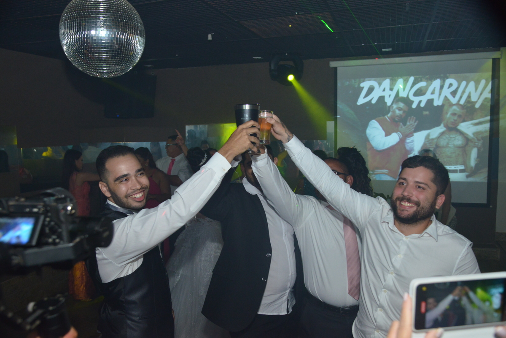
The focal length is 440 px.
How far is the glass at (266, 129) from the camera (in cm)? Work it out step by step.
Opposite edges: (266, 110), (263, 144)
True span ~ 12.3 cm
Span in the image = sqrt((266 - 263)**2 + (144 - 110)**2) = 34 px
Depth = focal length * true span / span in the image = 440 * 12.3 / 34 = 159.2 cm
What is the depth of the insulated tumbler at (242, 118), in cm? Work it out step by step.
Opposite edges: (250, 104), (250, 154)
True span ~ 17.8 cm
Span in the image = 154 - 104 = 50 px
Depth = focal length * true span / span in the image = 440 * 17.8 / 50 = 156.6 cm
